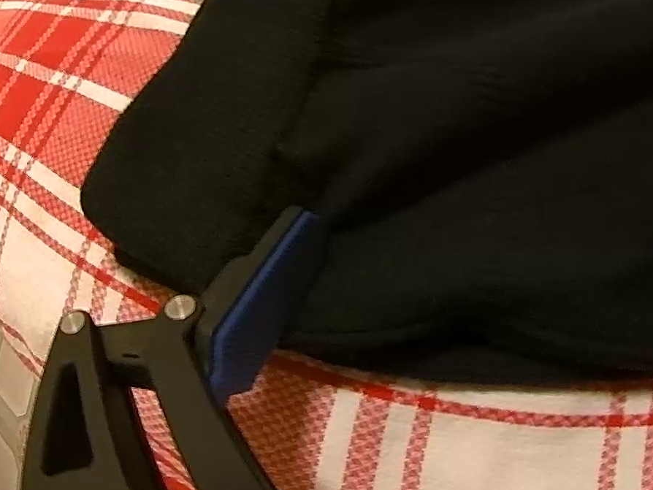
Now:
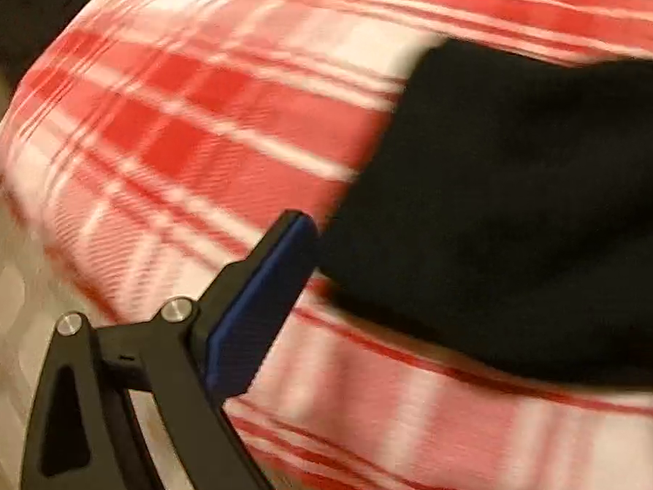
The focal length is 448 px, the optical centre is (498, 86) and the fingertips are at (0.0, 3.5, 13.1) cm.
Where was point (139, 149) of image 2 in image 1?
out of view
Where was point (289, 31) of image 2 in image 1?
out of view
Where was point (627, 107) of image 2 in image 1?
[479, 1]
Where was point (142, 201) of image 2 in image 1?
out of view
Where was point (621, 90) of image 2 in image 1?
out of view
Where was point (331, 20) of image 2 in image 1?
out of view
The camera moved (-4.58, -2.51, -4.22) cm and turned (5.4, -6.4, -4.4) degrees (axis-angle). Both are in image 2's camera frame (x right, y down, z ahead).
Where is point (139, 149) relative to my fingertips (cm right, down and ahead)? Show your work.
In image 1: out of view, so can't triangulate
Depth by eye ~ 16.6 cm
Right of the camera ~ -17.7 cm
Down from the camera ~ 3.1 cm
From the fingertips = (right, down, depth) - fingertips = (-17.7, 3.1, 16.6) - (0.0, 3.5, 13.1) = (-17.7, -0.4, 3.5) cm
Between the fingers? no
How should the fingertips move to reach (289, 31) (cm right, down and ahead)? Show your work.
In image 1: out of view, so can't triangulate
Depth by eye ~ 24.2 cm
Right of the camera ~ -12.3 cm
Down from the camera ~ -3.3 cm
From the fingertips = (right, down, depth) - fingertips = (-12.3, -3.3, 24.2) - (0.0, 3.5, 13.1) = (-12.3, -6.8, 11.1) cm
Between the fingers? no
